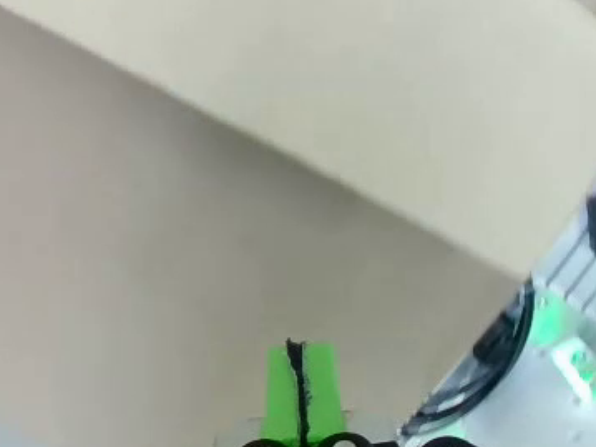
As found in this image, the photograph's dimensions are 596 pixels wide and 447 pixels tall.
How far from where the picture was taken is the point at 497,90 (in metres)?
0.259

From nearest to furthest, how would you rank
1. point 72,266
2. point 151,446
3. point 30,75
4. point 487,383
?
point 30,75
point 72,266
point 151,446
point 487,383

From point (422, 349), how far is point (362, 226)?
0.111 m

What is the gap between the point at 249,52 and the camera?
0.247m

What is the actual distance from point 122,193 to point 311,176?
0.124 meters

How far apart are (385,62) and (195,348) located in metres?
0.264

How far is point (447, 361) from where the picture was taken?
1.436ft

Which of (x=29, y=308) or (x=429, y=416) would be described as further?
(x=429, y=416)

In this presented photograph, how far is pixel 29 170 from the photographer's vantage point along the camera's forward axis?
1.227 ft

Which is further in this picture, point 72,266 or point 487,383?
point 487,383

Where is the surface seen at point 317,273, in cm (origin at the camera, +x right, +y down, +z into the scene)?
(1.4, 3.4, 40.7)

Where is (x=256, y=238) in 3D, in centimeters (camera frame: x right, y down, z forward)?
(-2.7, 1.0, 39.6)

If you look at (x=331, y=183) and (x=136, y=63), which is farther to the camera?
(x=331, y=183)

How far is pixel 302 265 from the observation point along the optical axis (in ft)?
1.326

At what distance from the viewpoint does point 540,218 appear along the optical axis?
282 mm

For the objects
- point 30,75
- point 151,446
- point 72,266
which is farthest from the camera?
point 151,446

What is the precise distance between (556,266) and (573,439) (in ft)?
0.588

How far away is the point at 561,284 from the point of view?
0.582 m

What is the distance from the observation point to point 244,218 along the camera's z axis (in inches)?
15.36

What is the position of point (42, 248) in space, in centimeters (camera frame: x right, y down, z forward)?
(-17.9, 1.8, 39.6)

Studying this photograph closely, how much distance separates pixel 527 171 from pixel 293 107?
116mm

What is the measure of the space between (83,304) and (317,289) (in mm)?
168

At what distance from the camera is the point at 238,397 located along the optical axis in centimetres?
44.7
